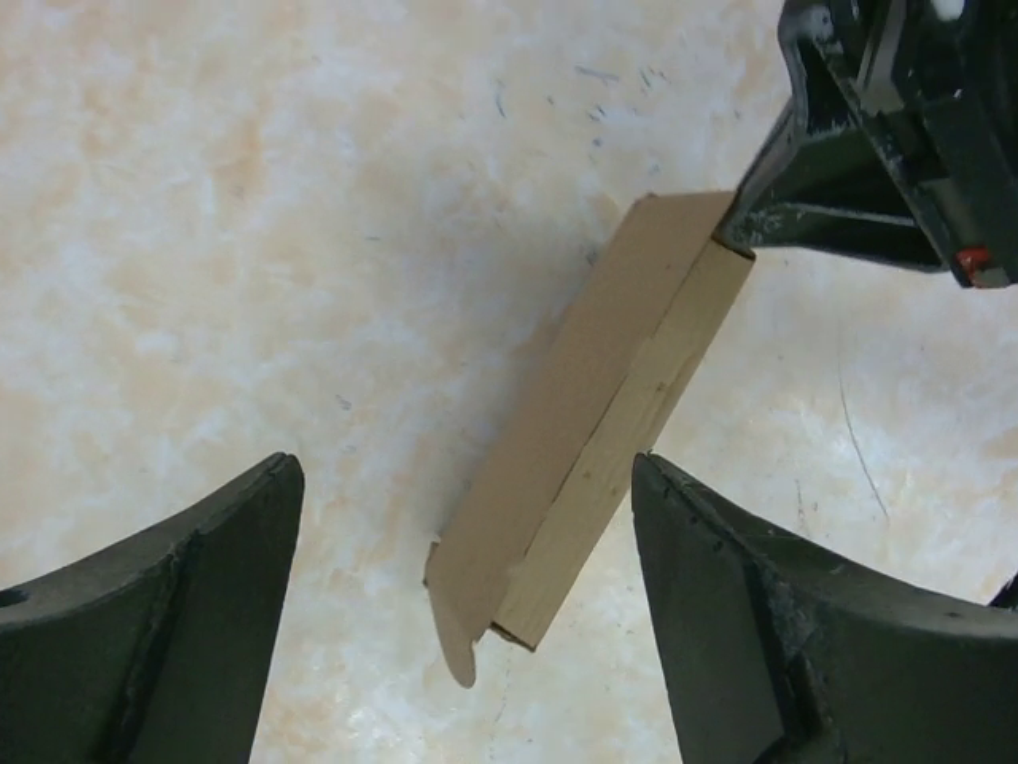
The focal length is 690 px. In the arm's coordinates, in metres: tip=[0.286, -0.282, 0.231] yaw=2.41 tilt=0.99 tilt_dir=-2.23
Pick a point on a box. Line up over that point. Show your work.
Box: pixel (648, 311)
Spot straight below the gripper: (511, 467)
Gap right in the picture ≈ 0.055 m
Gap up in the picture ≈ 0.056 m
Picture right, in the arm's axes = (cos(yaw), sin(yaw)) = (cos(2.41), sin(2.41)) = (-0.744, 0.668)
Picture up, in the arm's axes = (-sin(yaw), cos(yaw)) = (-0.668, -0.744)
Move = gap right · picture right + gap up · picture up = 0.055 · (-0.744, 0.668) + 0.056 · (-0.668, -0.744) = (-0.078, -0.005) m
Target = tip + move = (0.286, -0.282) + (-0.078, -0.005) = (0.208, -0.287) m
Distance to move = √((-0.078)² + (-0.005)²) = 0.078 m
Already lined up (within 0.02 m)? 0.078 ≥ 0.02, so no
